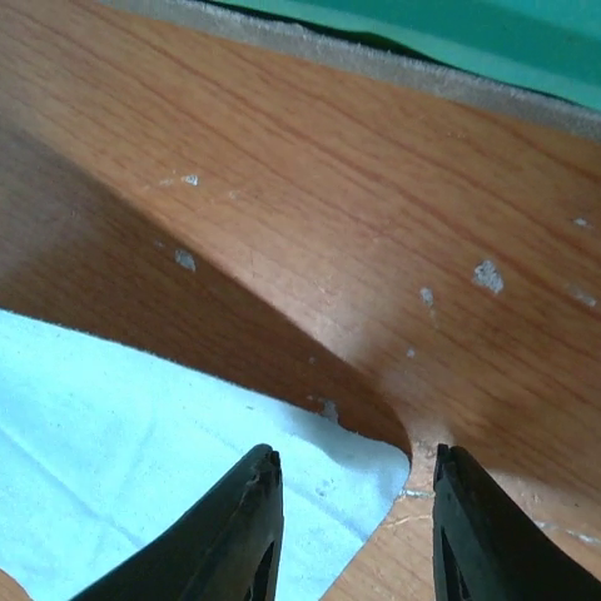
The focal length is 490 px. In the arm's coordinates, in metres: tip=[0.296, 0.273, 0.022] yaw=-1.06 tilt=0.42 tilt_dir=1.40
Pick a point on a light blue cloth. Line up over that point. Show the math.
Light blue cloth: at (90, 438)
Going straight down, the gripper lands at: (379, 434)
Error right in the picture ~ -0.085 m
Error up in the picture ~ -0.015 m
Picture right, in the arm's axes = (cos(yaw), sin(yaw)) = (cos(-1.06), sin(-1.06)) = (0.489, -0.872)
Picture up, in the arm's axes = (-sin(yaw), cos(yaw)) = (0.872, 0.489)
Move = error right * picture right + error up * picture up = -0.085 * (0.489, -0.872) + (-0.015) * (0.872, 0.489) = (-0.055, 0.067) m
New position = tip + move = (0.296, 0.273) + (-0.055, 0.067) = (0.241, 0.340) m
Distance to move = sqrt((-0.055)**2 + 0.067**2) = 0.087 m
Lined up before moving (within 0.02 m)? 0.087 >= 0.02, so no
